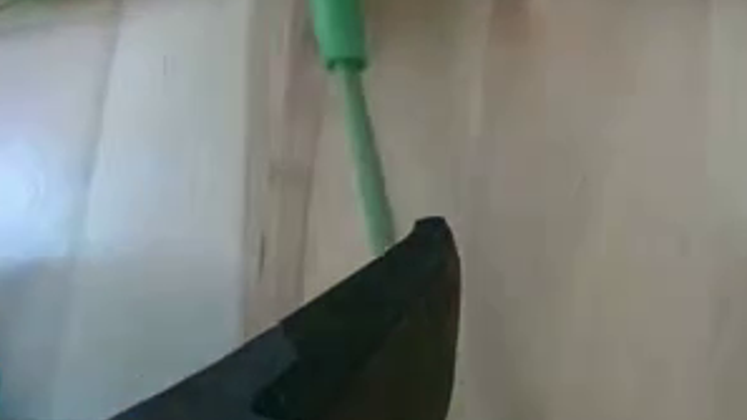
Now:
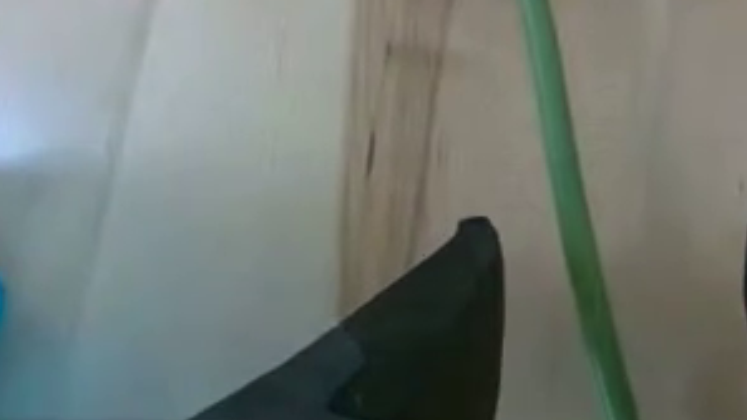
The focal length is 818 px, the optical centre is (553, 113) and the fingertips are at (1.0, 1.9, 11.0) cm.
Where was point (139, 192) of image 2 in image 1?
[93, 293]
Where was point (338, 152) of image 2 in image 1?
[238, 253]
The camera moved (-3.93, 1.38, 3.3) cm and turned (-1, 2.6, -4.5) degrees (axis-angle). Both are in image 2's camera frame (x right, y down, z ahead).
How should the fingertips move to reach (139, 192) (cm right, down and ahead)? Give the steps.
Match in image 1: (93, 293)
Lens distortion: small
Corrected for the turn = (93, 293) rotated by (1, -2.6, 4.5) degrees = (32, 244)
Disparity in x = 32 - 139 = -107 px
Pixels from centre = 32 - 553 = -521 px
Depth = (focal length * move right - pixels from centre * move ahead) / disparity = (818 * (-3.93) - (-521) * 3.3) / (-107) = (-3214.74 - (-1719.3)) / (-107) = -1495.44 / (-107) = 14.0 cm
Right of the camera = (x - centre x) * depth / focal length = (139 - 553) * 14.0 / 818 = -7.1 cm
Down from the camera = (y - centre y) * depth / focal length = (192 - 113) * 14.0 / 818 = 1.4 cm
From the fingertips = (right, down, depth) - fingertips = (-7.1, 1.4, 14.0) - (1.0, 1.9, 11.0) = (-8.1, -0.5, 3.0) cm
Would closing now pinch that exact spot? no
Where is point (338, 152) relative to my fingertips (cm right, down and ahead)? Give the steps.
Match in image 1: (238, 253)
Lens distortion: small
Corrected for the turn = (238, 253) rotated by (1, -2.6, 4.5) degrees = (186, 214)
Disparity in x = 186 - 338 = -152 px
Pixels from centre = 186 - 553 = -367 px
Depth = (focal length * move right - pixels from centre * move ahead) / disparity = (818 * (-3.93) - (-367) * 3.3) / (-152) = (-3214.74 - (-1211.1)) / (-152) = -2003.64 / (-152) = 13.2 cm
Right of the camera = (x - centre x) * depth / focal length = (338 - 553) * 13.2 / 818 = -3.5 cm
Down from the camera = (y - centre y) * depth / focal length = (152 - 113) * 13.2 / 818 = 0.6 cm
From the fingertips = (right, down, depth) - fingertips = (-3.5, 0.6, 13.2) - (1.0, 1.9, 11.0) = (-4.5, -1.3, 2.2) cm
Would closing now pinch that exact spot? no
